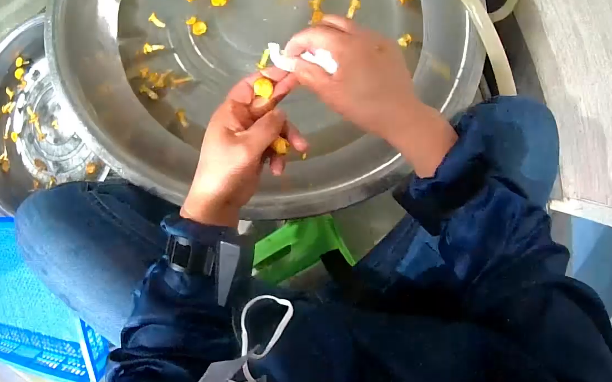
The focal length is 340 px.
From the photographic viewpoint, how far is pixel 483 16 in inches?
17.77

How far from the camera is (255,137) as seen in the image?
0.999 feet

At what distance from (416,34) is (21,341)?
1236 millimetres

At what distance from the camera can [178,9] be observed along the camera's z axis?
56.4 cm

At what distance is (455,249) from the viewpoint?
0.319 metres

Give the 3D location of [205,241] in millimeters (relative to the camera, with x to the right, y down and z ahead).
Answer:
(-97, 49, 318)

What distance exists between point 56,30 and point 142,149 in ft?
0.907

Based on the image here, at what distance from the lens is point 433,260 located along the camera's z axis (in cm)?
41.1

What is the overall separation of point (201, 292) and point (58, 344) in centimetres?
71.1

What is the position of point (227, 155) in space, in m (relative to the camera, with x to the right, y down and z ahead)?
(-0.071, -0.032, 0.303)

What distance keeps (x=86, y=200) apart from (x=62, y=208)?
0.107 feet

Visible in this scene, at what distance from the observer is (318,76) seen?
11.67 inches

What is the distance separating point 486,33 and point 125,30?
2.195 ft

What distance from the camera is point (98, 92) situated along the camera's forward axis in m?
0.508

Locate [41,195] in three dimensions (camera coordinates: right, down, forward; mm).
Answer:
(-308, 5, 314)

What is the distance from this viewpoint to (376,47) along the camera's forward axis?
0.870 feet

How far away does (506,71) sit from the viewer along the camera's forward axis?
17.89 inches
